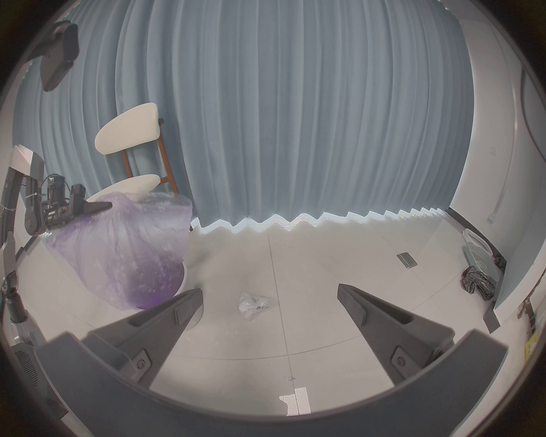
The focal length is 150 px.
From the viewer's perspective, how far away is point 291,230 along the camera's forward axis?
3.130 ft

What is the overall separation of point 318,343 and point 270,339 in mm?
171

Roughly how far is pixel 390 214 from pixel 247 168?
125.6 cm

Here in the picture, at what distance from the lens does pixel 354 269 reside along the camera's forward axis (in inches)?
26.71

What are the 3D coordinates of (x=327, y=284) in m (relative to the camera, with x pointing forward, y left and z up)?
(0.621, -0.257, -0.301)

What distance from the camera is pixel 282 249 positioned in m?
0.813

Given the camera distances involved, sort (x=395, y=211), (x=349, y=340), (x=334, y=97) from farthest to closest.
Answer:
(x=395, y=211) > (x=334, y=97) > (x=349, y=340)

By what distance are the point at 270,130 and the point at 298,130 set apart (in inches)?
5.93

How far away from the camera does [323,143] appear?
29.70 inches

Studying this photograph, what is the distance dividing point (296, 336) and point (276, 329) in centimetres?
7.6

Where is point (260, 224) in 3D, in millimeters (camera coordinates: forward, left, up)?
(1015, 80, -34)

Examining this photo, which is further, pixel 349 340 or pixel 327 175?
pixel 327 175

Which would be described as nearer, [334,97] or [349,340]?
[349,340]

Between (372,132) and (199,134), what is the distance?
101.5 cm

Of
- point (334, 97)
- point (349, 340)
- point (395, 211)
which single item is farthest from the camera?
point (395, 211)

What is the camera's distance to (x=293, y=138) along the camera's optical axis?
70.4 centimetres

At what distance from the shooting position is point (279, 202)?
0.975 m

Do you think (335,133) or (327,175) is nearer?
(335,133)

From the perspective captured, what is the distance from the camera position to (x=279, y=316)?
509 mm

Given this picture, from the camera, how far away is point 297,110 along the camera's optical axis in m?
0.618

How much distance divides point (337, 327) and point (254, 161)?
2.785 ft

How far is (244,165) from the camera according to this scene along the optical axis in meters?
0.819

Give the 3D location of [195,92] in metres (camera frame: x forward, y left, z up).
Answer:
(0.552, 0.388, 0.645)
